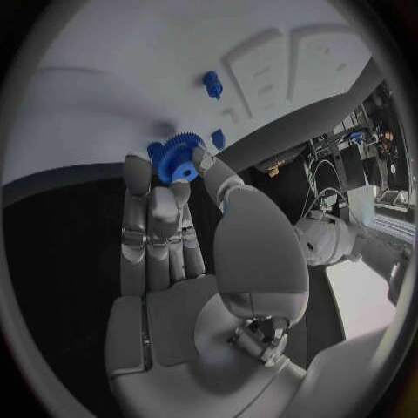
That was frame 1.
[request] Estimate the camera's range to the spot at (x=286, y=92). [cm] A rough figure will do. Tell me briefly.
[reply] Estimated at 11cm.
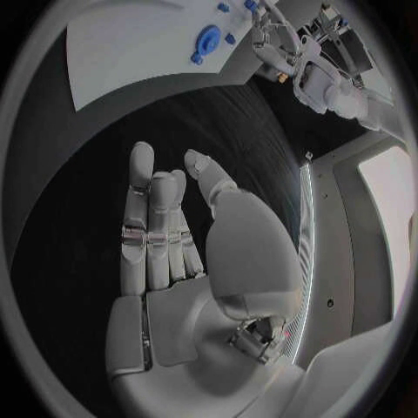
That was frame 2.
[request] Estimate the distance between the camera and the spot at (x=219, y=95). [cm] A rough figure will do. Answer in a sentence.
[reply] The spot at (x=219, y=95) sits about 98cm away.
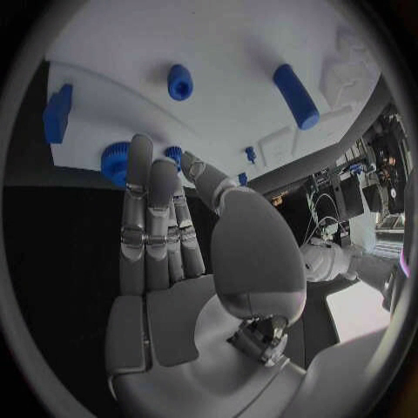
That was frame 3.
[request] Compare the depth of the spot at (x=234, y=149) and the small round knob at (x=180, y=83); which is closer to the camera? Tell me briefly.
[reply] Looks like the small round knob at (x=180, y=83).
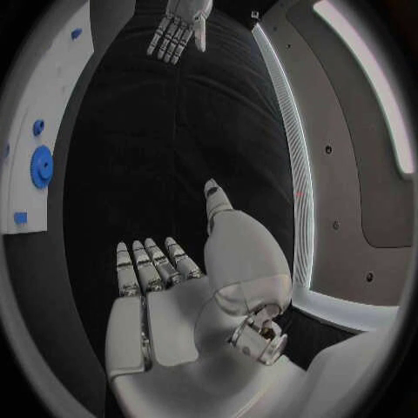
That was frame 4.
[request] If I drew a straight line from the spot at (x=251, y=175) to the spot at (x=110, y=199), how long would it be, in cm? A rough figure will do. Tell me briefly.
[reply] Close to 86cm.
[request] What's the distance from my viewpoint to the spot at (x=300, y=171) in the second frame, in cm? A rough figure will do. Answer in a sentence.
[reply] I'd estimate 222cm.
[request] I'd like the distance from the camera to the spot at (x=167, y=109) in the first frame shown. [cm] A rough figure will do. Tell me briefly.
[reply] Around 10cm.
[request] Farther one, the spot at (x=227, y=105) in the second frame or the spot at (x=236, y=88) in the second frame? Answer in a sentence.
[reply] I think the spot at (x=236, y=88) in the second frame.
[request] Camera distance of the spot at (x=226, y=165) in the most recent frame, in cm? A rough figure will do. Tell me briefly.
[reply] 71cm from the camera.
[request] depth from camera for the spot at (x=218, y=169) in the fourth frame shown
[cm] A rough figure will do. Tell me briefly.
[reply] Roughly 69cm from the viewpoint.
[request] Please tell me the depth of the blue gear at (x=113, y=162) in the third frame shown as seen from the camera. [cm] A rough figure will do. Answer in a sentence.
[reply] I'd say 10cm.
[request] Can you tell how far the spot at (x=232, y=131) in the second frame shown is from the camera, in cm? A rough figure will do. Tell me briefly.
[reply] 94cm.
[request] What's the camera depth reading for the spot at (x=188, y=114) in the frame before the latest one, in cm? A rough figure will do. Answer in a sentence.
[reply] I'd say 8cm.
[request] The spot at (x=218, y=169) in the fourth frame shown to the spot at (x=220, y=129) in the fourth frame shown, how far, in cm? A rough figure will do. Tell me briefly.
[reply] Around 24cm.
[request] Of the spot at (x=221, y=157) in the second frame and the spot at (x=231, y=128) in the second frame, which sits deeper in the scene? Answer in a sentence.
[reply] That would be the spot at (x=231, y=128) in the second frame.
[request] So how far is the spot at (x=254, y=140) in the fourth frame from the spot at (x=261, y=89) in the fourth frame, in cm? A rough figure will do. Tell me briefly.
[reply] Around 74cm.
